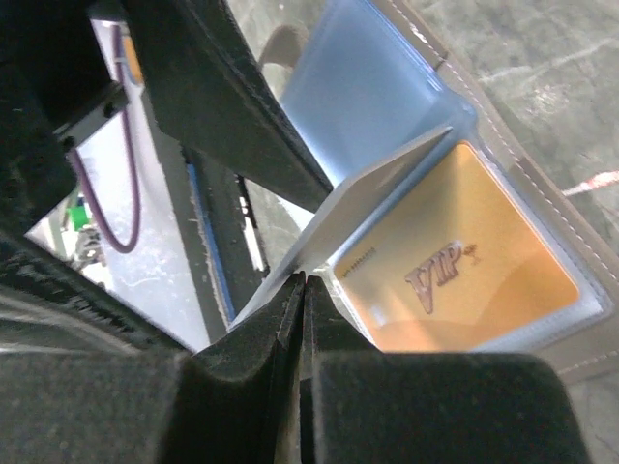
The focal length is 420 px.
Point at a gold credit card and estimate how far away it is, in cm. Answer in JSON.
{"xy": [451, 275], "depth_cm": 13.8}
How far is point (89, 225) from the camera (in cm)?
68.0
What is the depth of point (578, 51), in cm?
10.7
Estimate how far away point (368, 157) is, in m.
0.161
